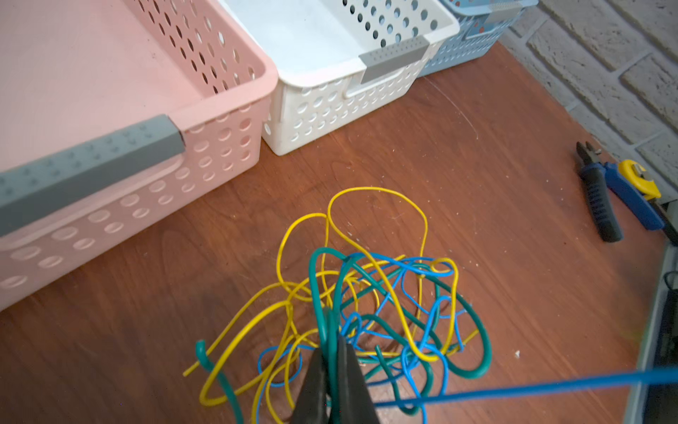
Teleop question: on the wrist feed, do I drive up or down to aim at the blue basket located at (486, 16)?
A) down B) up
B
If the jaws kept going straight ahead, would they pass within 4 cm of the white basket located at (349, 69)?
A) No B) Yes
A
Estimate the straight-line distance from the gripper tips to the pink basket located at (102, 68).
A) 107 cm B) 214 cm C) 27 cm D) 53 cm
C
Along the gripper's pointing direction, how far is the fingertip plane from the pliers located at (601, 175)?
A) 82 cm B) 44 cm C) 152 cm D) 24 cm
D
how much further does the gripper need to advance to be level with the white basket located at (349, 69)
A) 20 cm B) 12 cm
B
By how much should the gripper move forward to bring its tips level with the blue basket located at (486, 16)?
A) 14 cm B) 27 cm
B
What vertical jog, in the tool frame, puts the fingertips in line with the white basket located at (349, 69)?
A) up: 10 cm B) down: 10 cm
A
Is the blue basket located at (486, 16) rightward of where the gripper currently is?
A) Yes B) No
A
